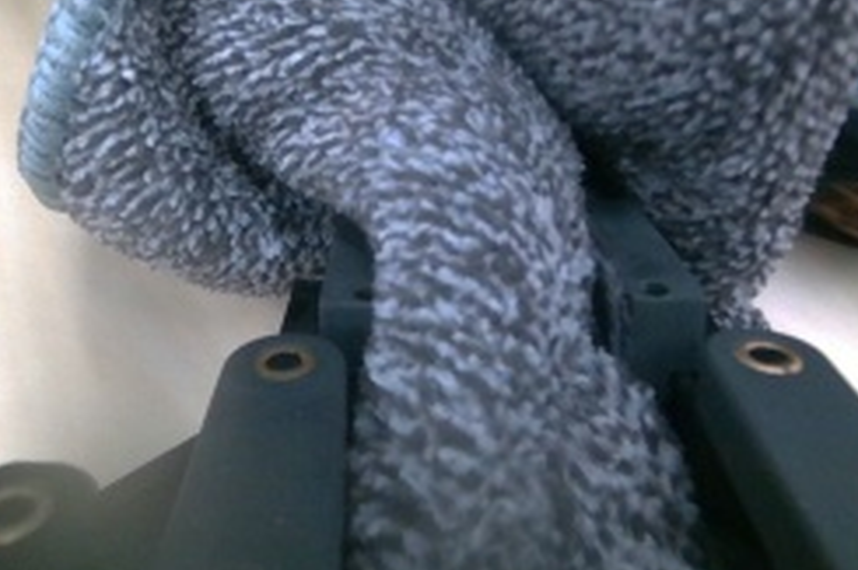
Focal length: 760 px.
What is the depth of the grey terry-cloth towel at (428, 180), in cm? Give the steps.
Real size: about 8.5 cm
Opposite edges: (31, 77), (770, 270)
Size in pixels = sqrt((770 - 31)^2 + (270 - 77)^2) = 764 px
Distance from the camera = focal length * real size / size in pixels = 760 * 8.5 / 764 = 8.5 cm
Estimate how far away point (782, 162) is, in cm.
8.0
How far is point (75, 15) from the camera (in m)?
0.079
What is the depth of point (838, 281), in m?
0.124
